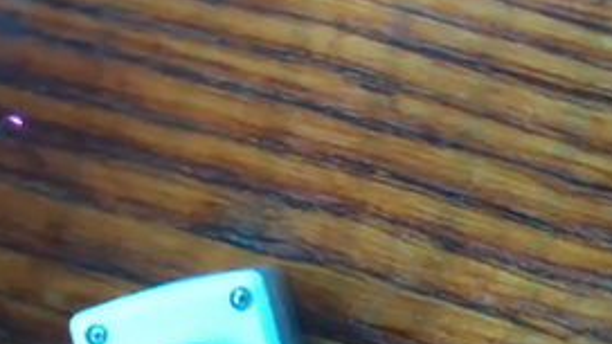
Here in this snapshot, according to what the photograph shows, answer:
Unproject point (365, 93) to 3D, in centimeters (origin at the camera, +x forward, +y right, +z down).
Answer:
(42.2, 2.5, -3.2)

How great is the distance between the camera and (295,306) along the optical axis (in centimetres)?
41.9

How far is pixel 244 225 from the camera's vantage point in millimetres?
423

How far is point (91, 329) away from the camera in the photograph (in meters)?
0.354

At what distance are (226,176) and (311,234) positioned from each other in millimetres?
43

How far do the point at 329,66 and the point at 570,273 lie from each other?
13.1cm

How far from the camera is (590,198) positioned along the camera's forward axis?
1.345 feet

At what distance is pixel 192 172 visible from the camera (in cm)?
42.7

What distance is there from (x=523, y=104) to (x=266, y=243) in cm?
12.0

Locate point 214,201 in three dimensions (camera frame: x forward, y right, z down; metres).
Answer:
(0.425, -0.038, 0.012)

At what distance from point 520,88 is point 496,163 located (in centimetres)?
3.2

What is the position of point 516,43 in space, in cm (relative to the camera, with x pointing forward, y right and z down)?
(41.7, 8.6, -5.3)

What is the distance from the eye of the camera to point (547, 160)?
0.413 metres

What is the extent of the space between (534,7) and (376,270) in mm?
126

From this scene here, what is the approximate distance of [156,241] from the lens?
426 millimetres

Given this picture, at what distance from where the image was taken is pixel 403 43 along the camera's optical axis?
42.2cm

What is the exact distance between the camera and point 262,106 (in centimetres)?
42.6

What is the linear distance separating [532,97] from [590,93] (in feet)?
0.079
